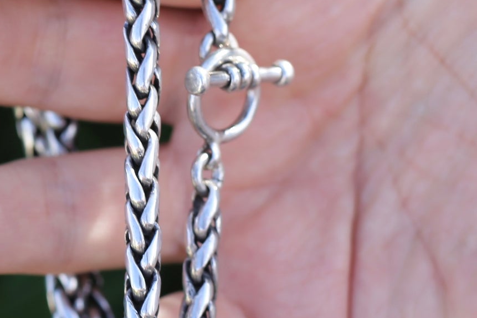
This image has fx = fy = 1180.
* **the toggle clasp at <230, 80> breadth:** 0.5 inches
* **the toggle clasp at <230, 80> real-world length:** 0.7 inches
